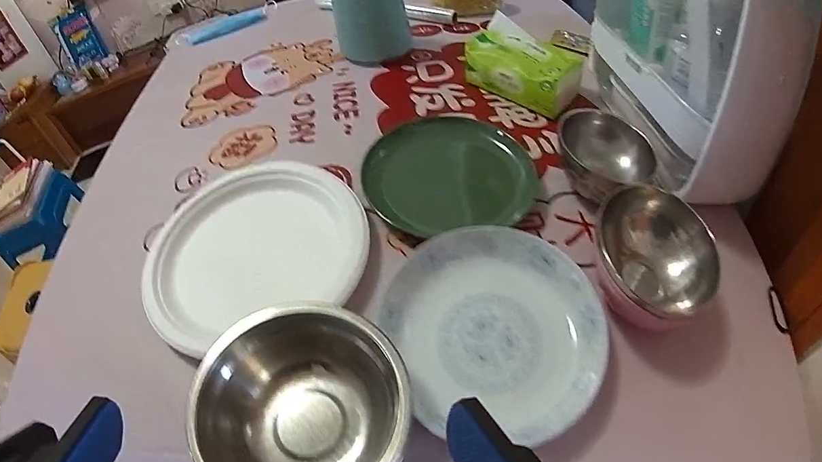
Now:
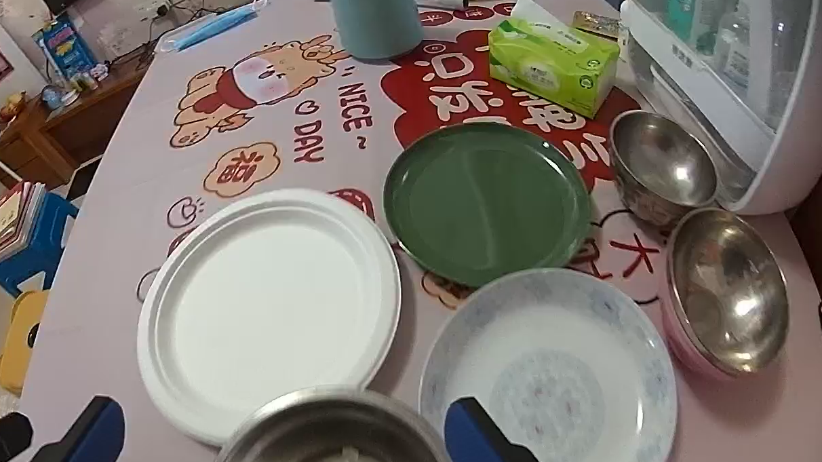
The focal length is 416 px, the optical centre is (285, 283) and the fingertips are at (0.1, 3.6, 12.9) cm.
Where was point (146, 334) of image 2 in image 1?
[150, 277]
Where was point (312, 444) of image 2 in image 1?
[286, 360]
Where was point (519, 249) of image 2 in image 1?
[471, 215]
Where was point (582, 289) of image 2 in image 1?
[523, 245]
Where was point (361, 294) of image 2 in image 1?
[335, 244]
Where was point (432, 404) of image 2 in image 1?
[388, 325]
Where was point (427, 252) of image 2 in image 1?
[394, 214]
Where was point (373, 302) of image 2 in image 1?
[345, 249]
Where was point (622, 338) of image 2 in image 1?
[558, 287]
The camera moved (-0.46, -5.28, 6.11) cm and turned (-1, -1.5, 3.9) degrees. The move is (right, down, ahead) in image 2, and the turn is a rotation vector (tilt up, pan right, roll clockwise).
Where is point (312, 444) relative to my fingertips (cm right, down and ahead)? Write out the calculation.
Match in image 1: (286, 360)
Lens distortion: too large to triangulate
Estimated depth ≈ 24.9 cm
Right of the camera ≈ 1.7 cm
Down from the camera ≈ 10.2 cm
From the fingertips = (right, down, depth) − fingertips = (1.7, 10.2, 24.9) − (0.1, 3.6, 12.9) = (1.6, 6.6, 12.0) cm
Between the fingers? no
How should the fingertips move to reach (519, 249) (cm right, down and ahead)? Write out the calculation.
Match in image 1: (471, 215)
Lens distortion: too large to triangulate
Estimated depth ≈ 27.8 cm
Right of the camera ≈ 17.7 cm
Down from the camera ≈ -2.5 cm
From the fingertips = (right, down, depth) − fingertips = (17.7, -2.5, 27.8) − (0.1, 3.6, 12.9) = (17.6, -6.1, 14.9) cm
Between the fingers? no
